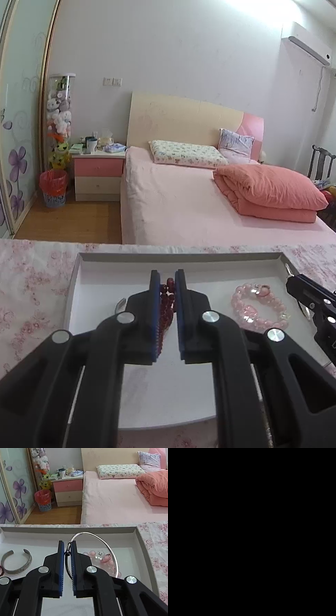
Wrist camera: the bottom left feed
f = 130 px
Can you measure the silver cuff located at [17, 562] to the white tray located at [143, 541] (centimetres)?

Around 24.7 centimeters

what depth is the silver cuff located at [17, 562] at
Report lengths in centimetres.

Around 23.2 centimeters

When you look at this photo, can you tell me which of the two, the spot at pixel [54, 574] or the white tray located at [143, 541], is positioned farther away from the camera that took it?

The white tray located at [143, 541]

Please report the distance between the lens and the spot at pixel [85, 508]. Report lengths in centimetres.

Around 103.3 centimeters

